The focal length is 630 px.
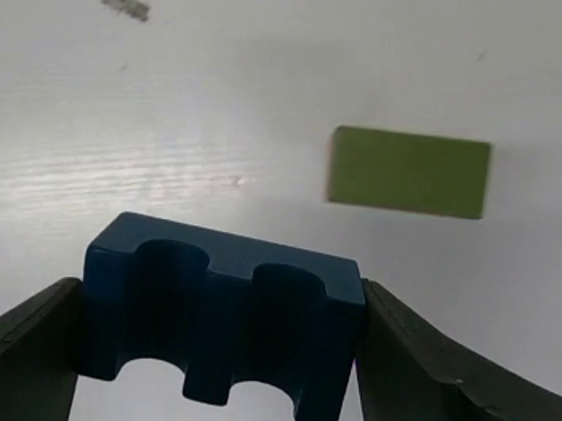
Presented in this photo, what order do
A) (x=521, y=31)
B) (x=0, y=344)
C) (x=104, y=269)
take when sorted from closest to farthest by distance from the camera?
(x=0, y=344), (x=104, y=269), (x=521, y=31)

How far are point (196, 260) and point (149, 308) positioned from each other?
0.049 ft

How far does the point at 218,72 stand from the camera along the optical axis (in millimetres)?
362

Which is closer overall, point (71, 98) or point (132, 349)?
point (132, 349)

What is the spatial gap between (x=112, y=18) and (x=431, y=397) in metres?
0.328

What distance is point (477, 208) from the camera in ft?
0.801

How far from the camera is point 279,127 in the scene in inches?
14.27

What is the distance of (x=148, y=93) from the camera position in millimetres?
362

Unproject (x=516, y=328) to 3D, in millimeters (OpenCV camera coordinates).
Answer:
(134, 68, 366)

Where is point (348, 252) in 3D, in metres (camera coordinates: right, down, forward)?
(0.038, 0.024, 0.365)

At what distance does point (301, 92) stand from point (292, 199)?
6.2cm

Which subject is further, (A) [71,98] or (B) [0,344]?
(A) [71,98]

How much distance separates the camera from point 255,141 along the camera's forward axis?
1.191 ft

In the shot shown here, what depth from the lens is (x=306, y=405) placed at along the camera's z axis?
0.134 meters

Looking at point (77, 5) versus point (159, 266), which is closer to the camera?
point (159, 266)

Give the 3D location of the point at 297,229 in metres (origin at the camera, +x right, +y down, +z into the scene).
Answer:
(0.009, 0.011, 0.365)

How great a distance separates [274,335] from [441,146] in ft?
0.434

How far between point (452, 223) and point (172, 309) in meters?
0.257

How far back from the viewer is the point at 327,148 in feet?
1.190

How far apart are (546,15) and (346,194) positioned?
196mm

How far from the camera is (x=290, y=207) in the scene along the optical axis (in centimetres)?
36.4

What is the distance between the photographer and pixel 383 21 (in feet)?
1.180

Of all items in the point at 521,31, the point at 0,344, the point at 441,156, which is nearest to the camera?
the point at 0,344
